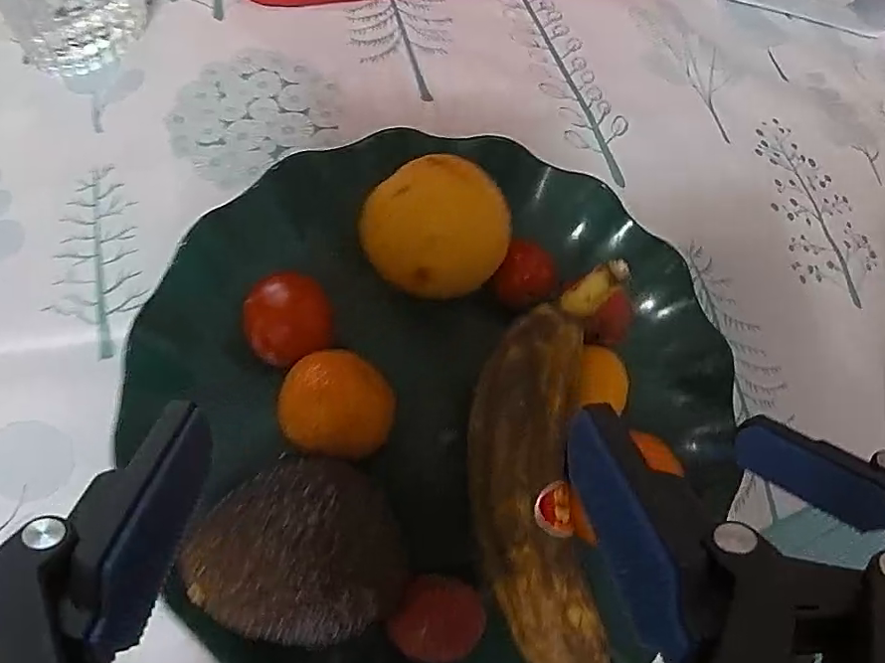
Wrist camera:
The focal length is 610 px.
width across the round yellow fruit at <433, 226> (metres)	0.054
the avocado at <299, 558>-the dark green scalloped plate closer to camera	avocado
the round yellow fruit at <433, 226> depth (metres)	0.214
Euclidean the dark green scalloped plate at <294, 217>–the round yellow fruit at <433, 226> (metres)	0.061
